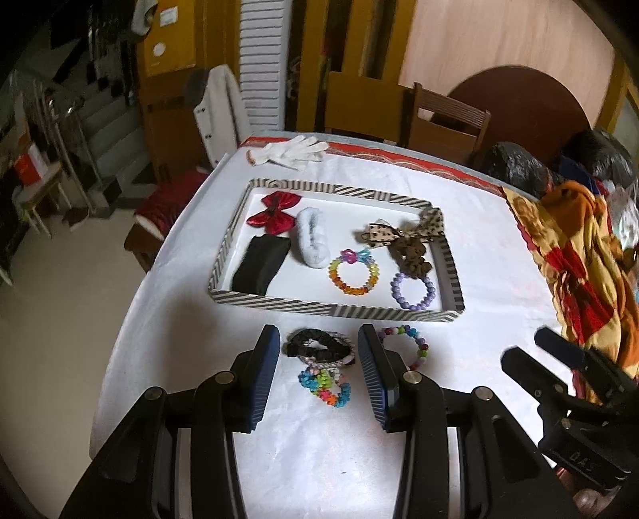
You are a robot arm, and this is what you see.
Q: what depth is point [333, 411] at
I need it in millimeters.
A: 235 millimeters.
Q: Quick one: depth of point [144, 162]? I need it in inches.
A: 68.8 inches.
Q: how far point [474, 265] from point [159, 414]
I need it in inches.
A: 18.6 inches.
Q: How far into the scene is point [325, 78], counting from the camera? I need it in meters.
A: 0.871 meters.
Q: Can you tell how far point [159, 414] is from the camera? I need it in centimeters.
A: 5.4 centimeters.
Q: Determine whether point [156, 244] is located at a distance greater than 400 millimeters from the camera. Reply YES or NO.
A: YES.
